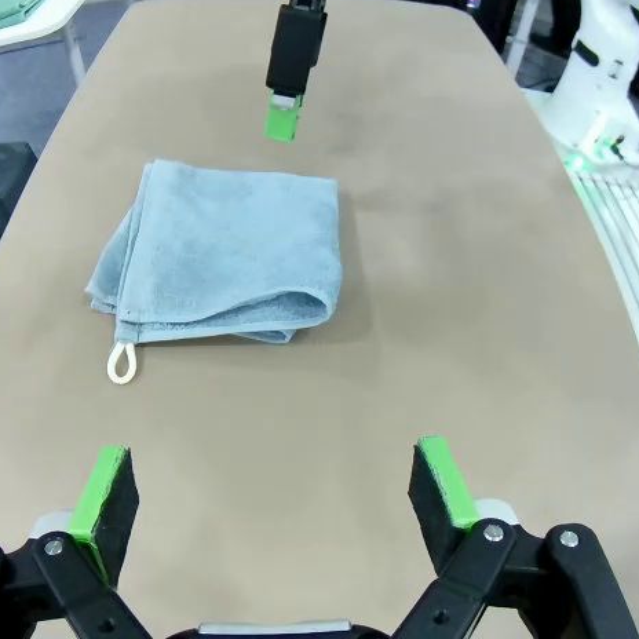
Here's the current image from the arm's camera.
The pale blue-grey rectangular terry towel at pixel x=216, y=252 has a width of 199 mm.
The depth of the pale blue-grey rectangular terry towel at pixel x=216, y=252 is 417 mm.
